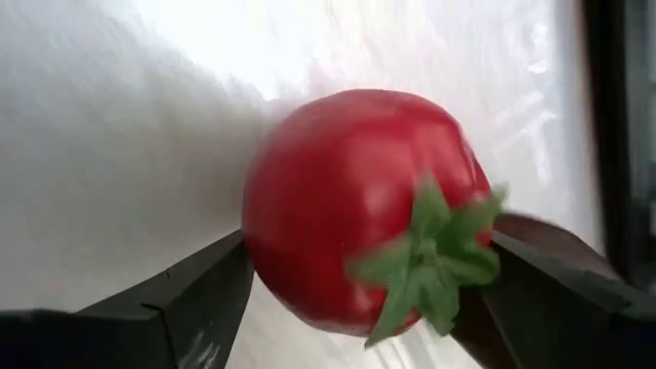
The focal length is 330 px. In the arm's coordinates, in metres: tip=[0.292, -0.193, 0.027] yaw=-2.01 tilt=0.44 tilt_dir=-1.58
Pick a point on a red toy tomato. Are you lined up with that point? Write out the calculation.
Red toy tomato: at (349, 205)
Going straight down, the gripper lands at: (361, 242)
Gap right in the picture ≈ -0.020 m
Gap up in the picture ≈ 0.021 m
Picture right, in the arm's axes = (cos(yaw), sin(yaw)) = (cos(-2.01), sin(-2.01)) = (-0.425, -0.905)
Picture up, in the arm's axes = (-sin(yaw), cos(yaw)) = (0.905, -0.425)
Move = gap right × picture right + gap up × picture up = -0.020 × (-0.425, -0.905) + 0.021 × (0.905, -0.425) = (0.028, 0.009) m
New position = tip + move = (0.292, -0.193) + (0.028, 0.009) = (0.320, -0.184) m
Distance to move = √(0.028² + 0.009²) = 0.029 m
Lined up (within 0.02 m)? 0.029 ≥ 0.02, so no
